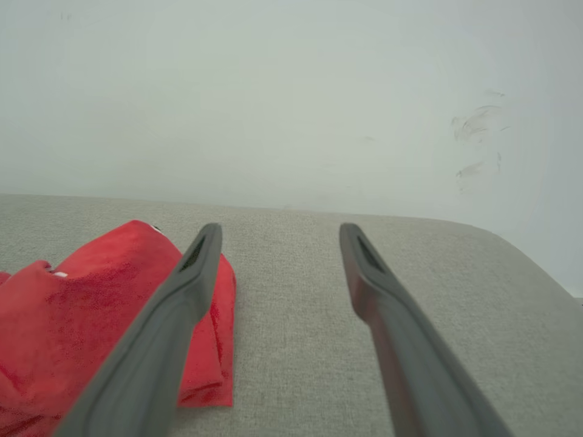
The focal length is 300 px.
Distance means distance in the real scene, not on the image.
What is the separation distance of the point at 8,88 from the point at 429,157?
32.15 inches

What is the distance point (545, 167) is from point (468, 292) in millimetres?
472

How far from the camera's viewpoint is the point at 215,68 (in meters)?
0.502

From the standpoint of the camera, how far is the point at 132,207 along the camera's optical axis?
39.9 centimetres

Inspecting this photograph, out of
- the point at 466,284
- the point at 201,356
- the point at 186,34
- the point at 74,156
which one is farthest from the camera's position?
the point at 74,156

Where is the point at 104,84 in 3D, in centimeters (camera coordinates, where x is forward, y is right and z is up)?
(50.9, -34.1, 24.4)

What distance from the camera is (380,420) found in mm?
187

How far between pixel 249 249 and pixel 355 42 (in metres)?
0.397

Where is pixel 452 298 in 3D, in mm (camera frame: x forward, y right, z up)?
(293, 157, -79)

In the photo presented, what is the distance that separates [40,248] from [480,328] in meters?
0.436

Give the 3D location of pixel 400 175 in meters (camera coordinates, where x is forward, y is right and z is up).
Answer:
(0.599, 0.218, 0.088)

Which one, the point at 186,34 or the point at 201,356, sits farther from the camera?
the point at 186,34

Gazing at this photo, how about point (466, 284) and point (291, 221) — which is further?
point (291, 221)

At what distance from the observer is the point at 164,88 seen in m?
0.515

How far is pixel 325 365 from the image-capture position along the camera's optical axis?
0.699 feet

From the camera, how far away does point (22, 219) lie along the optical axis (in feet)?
1.121

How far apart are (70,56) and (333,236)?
1.814 feet

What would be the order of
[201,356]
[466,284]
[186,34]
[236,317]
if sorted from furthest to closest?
[186,34]
[466,284]
[236,317]
[201,356]

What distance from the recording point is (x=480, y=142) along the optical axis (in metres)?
0.570

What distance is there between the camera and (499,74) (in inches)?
20.25

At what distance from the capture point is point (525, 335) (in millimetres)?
263

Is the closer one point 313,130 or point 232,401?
point 232,401

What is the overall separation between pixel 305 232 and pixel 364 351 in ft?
0.563
